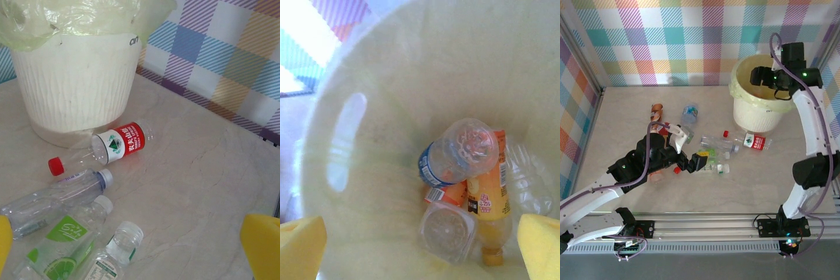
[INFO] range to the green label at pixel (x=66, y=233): 11.8 in.
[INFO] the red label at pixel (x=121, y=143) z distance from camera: 17.5 in.
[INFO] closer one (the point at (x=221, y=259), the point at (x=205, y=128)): The point at (x=221, y=259).
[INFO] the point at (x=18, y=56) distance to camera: 13.5 in.
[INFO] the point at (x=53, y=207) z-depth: 13.5 in.
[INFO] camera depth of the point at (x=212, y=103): 29.4 in.
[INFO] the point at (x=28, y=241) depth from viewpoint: 13.2 in.
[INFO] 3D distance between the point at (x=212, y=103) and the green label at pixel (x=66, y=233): 23.8 in.
